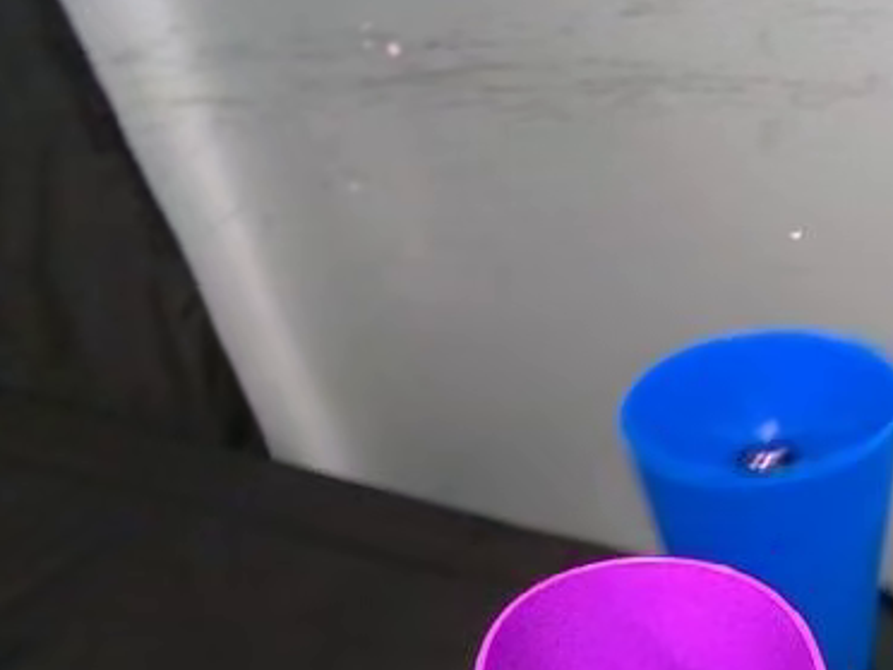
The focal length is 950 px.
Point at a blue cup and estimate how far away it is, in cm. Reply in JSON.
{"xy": [762, 435], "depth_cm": 24.5}
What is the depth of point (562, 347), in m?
0.813
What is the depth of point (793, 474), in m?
0.186
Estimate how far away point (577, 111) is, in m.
0.684
